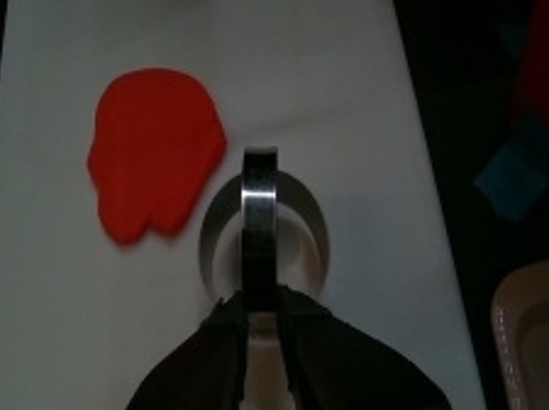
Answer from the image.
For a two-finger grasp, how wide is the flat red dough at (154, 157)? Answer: 8.5 cm
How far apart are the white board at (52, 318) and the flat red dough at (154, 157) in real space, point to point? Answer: 9.2 cm
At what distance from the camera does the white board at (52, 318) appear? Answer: 22.2 cm
